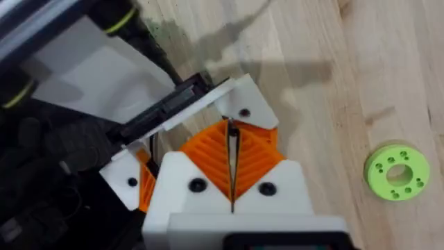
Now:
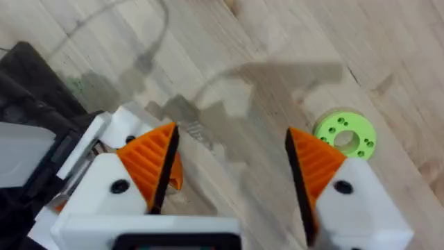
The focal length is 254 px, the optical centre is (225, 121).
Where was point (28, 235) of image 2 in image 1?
[101, 171]
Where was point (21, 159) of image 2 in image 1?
[142, 97]
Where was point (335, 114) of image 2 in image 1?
[399, 146]
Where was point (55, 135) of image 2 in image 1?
[173, 83]
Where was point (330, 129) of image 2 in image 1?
[389, 158]
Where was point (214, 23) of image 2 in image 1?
[317, 17]
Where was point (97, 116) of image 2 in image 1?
[228, 79]
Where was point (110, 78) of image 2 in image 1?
[190, 35]
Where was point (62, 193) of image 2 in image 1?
[140, 140]
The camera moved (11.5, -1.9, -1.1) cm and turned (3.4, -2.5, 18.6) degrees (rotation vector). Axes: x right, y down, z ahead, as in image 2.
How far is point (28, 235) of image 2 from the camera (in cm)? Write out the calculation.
Match in image 1: (101, 171)
Lens distortion: small
Corrected for the turn = (101, 171) rotated by (-3.4, 2.5, -18.6) degrees = (137, 221)
Parallax in x = 137 - 28 = 109 px
Pixels from centre = 137 - 225 = -88 px
Depth = (focal length * move right - pixels from centre * move ahead) / parallax = (254 * 11.5 - (-88) * (-1.1)) / 109 = (2921 - 96.8) / 109 = 2824.2 / 109 = 25.9 cm
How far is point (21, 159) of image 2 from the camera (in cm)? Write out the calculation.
Match in image 1: (142, 97)
Lens distortion: small
Corrected for the turn = (142, 97) rotated by (-3.4, 2.5, -18.6) degrees = (153, 138)
Parallax in x = 153 - 21 = 132 px
Pixels from centre = 153 - 225 = -72 px
Depth = (focal length * move right - pixels from centre * move ahead) / parallax = (254 * 11.5 - (-72) * (-1.1)) / 132 = (2921 - 79.2) / 132 = 2841.8 / 132 = 21.5 cm
